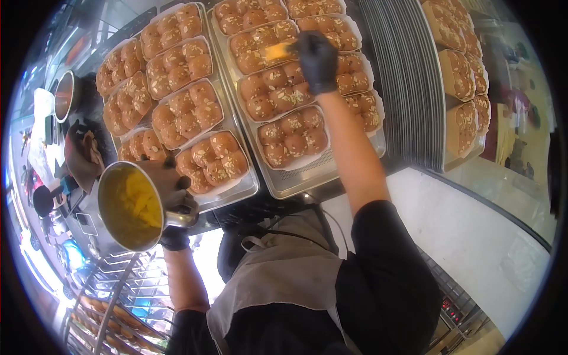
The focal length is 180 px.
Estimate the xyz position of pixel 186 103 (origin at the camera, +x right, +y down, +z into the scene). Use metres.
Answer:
(-0.228, -0.165, 0.356)

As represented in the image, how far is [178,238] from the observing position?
28.9 centimetres

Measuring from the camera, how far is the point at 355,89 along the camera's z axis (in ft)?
1.427

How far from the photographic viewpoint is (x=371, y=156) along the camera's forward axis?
12.28 inches

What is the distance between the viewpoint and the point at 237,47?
0.342m

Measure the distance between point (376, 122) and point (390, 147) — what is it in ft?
0.365

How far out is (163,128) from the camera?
36.5 cm

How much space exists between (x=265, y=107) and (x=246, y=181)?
0.694ft

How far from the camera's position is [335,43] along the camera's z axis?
367 mm

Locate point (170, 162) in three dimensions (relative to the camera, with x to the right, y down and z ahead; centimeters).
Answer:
(-18.3, -1.9, 25.0)

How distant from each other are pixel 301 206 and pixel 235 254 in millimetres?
255

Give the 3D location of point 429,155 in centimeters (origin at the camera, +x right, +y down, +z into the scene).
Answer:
(38.6, -4.8, 36.6)

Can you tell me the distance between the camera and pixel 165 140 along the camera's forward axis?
1.225ft

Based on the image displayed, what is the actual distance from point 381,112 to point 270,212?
1.490ft

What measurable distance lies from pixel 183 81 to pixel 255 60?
0.179 m

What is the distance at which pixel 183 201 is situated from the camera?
0.244 m

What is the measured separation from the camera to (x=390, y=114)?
0.469m

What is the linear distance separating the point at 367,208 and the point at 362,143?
11.9cm
